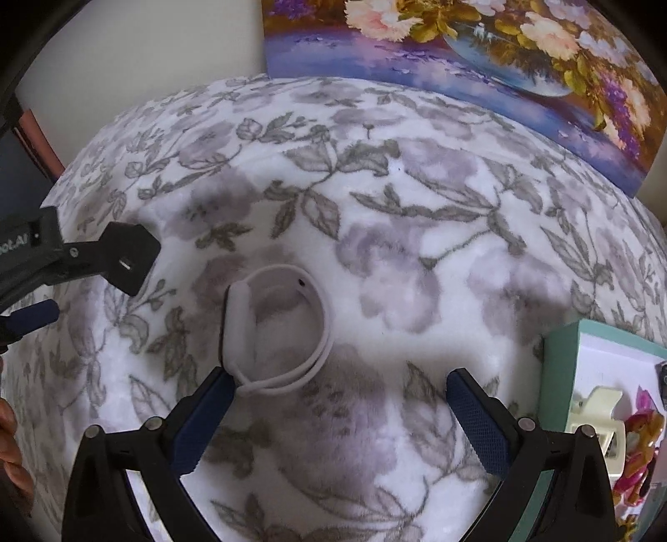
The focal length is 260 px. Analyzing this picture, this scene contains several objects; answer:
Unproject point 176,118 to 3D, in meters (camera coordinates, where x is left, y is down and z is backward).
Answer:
(0.217, -0.235, -0.233)

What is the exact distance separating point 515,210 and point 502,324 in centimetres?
9.2

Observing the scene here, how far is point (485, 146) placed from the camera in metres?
0.176

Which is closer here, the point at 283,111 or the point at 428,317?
the point at 428,317

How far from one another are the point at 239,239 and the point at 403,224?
0.321 feet

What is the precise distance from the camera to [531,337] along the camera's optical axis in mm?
114

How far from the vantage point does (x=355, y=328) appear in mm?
121

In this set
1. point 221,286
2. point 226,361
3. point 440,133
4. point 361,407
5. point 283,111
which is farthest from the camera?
point 283,111

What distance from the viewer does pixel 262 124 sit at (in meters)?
0.198

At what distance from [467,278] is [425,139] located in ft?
0.427

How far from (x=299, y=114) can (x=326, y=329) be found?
212 millimetres

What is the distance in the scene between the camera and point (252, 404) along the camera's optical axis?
108 mm

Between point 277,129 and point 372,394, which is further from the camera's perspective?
point 277,129

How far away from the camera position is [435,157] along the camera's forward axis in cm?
15.4

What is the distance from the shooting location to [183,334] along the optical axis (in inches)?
4.83

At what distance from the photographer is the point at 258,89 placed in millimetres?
239

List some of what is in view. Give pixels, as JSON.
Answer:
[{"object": "flower painting", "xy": [480, 63]}, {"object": "teal-rimmed tray", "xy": [559, 375]}, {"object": "white smart band", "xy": [277, 334]}]

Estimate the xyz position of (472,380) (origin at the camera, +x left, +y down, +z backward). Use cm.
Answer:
(-5.5, 3.6, -9.1)
